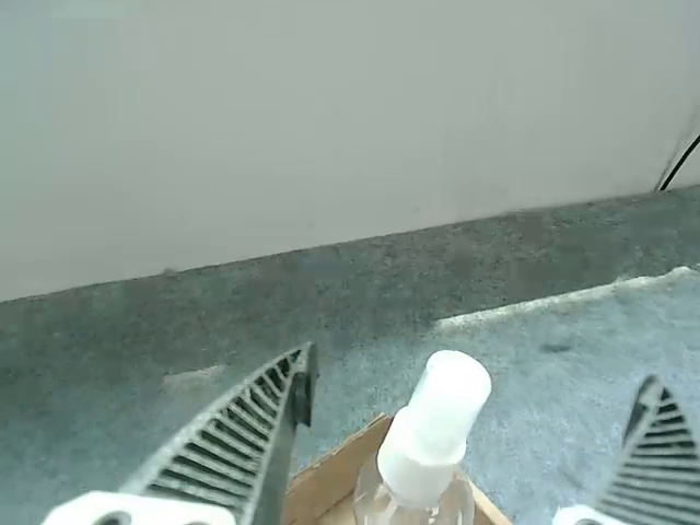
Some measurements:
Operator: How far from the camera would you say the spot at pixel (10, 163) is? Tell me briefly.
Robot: About 288 millimetres from the camera.
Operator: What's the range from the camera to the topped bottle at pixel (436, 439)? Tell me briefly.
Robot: Close to 131 millimetres.
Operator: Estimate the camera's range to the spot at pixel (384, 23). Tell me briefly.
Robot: Maybe 280 millimetres.
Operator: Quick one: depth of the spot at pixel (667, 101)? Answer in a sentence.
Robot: I'd estimate 359 millimetres.
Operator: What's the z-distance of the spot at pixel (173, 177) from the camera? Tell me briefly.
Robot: About 317 millimetres.
